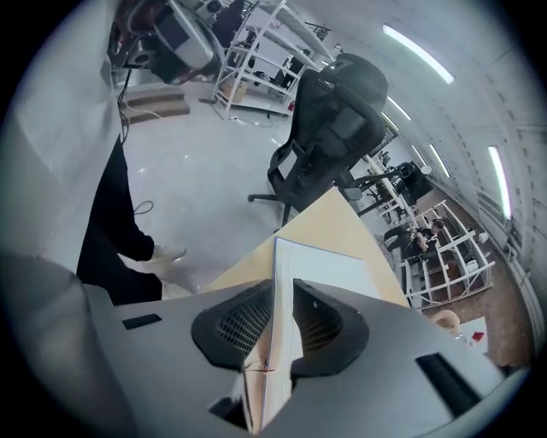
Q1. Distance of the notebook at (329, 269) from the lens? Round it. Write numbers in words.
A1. Seven inches

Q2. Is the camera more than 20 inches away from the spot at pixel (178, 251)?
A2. Yes

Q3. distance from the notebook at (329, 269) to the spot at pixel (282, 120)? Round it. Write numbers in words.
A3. One hundred thirty-two inches

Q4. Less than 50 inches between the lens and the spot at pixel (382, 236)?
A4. No

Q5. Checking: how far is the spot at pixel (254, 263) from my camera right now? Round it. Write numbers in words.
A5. Five inches

